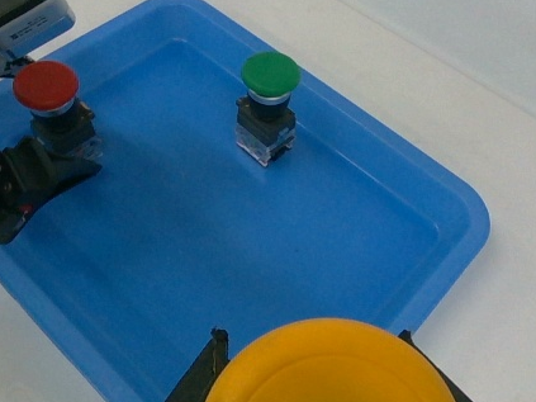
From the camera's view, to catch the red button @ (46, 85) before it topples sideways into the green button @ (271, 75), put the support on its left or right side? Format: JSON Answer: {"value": "right"}
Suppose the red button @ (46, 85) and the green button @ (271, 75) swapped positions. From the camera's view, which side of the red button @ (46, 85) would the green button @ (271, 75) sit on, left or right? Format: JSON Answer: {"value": "left"}
